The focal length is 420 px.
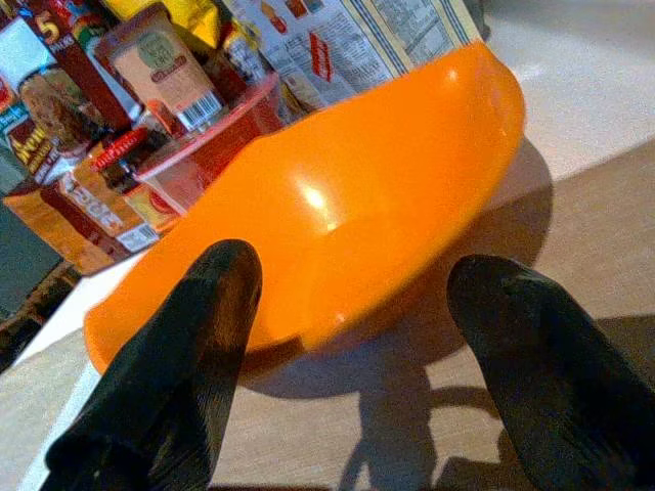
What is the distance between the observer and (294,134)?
0.818ft

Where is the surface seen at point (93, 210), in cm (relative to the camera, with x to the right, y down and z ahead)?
(-24.6, -3.0, 43.0)

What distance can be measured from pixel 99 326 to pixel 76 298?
358 millimetres

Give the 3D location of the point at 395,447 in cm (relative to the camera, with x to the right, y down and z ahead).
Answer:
(2.0, 6.3, 12.3)

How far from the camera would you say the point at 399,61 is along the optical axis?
0.869 feet

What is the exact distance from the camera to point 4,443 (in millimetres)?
284

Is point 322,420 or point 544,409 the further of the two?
point 322,420

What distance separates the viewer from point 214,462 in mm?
73

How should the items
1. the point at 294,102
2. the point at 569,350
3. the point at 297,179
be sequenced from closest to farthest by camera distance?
1. the point at 569,350
2. the point at 297,179
3. the point at 294,102

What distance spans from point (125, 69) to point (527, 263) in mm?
272

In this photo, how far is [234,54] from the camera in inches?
13.76

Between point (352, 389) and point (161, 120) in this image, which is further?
point (161, 120)

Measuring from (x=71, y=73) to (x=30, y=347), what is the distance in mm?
283

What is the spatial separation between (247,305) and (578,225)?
120 mm

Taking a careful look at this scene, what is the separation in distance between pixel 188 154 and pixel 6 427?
0.246 metres

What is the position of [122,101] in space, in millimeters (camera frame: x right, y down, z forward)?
(-188, -125, 375)

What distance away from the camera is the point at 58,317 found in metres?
0.455

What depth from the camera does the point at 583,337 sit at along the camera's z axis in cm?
6.4

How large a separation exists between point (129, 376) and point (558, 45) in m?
0.288

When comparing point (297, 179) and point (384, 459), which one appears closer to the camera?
point (384, 459)

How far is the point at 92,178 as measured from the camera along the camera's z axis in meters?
0.404

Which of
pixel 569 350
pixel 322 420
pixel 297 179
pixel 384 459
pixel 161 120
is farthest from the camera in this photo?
pixel 161 120

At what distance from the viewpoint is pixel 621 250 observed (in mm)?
129
